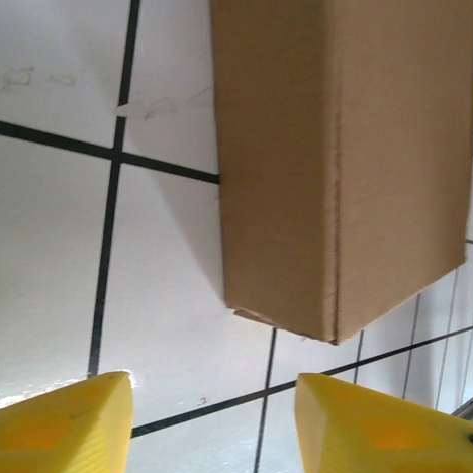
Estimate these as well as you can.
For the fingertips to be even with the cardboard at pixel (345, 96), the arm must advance 0.06 m.
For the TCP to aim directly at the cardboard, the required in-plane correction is 0.04 m right and 0.06 m up.
